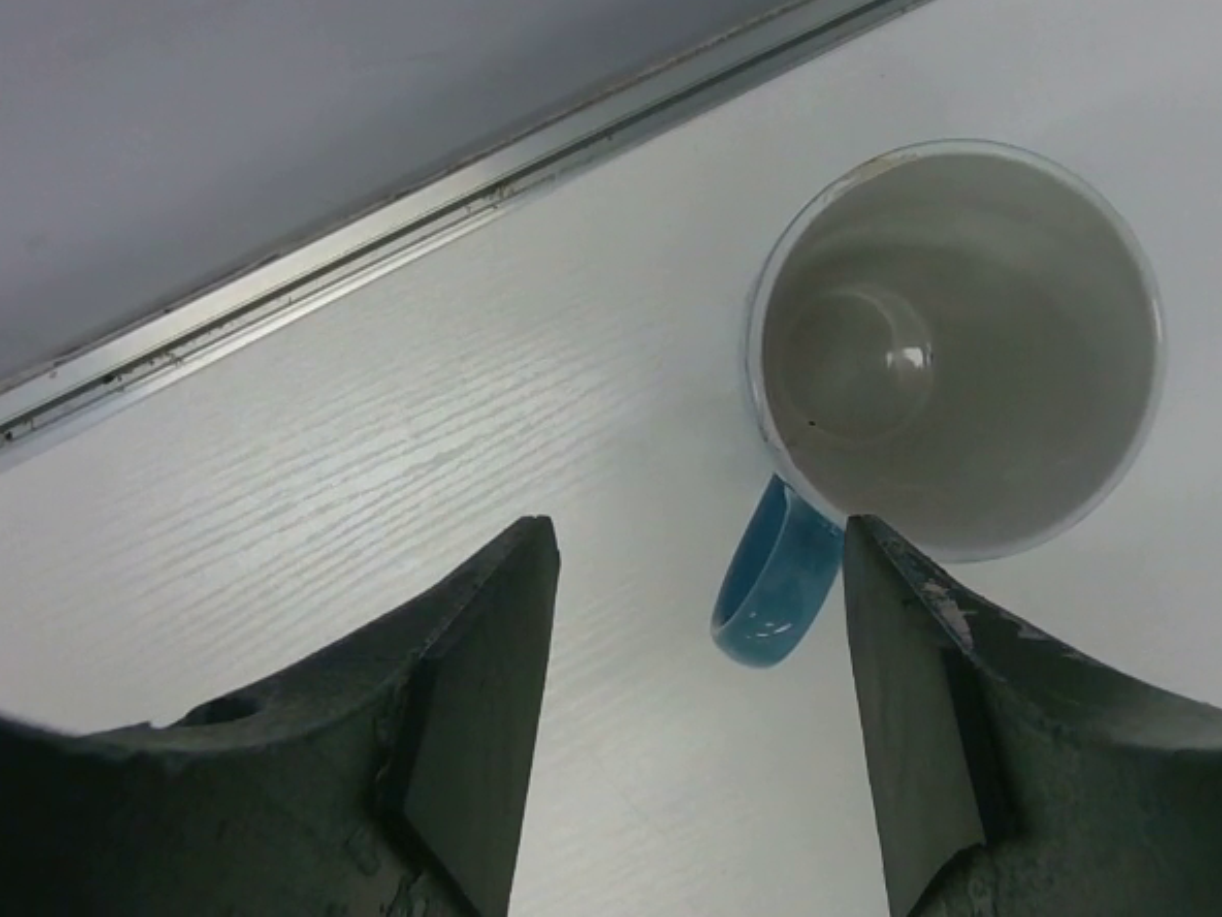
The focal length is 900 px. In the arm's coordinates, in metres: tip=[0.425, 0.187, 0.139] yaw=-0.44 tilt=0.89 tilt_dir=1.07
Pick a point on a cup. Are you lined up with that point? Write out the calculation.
Cup: at (954, 337)
Where the gripper would land, going straight down: (674, 488)
Offset right in the image ≈ 0.081 m
Offset up in the image ≈ 0.044 m
Image right, in the arm's axes = (cos(yaw), sin(yaw)) = (cos(-0.44), sin(-0.44)) = (0.905, -0.426)
Image up, in the arm's axes = (-sin(yaw), cos(yaw)) = (0.426, 0.905)
Move = offset right × image right + offset up × image up = 0.081 × (0.905, -0.426) + 0.044 × (0.426, 0.905) = (0.092, 0.005) m
Goal = tip + move = (0.425, 0.187) + (0.092, 0.005) = (0.517, 0.192) m
Distance to move = √(0.092² + 0.005²) = 0.092 m
Lined up (within 0.02 m)? 0.092 ≥ 0.02, so no
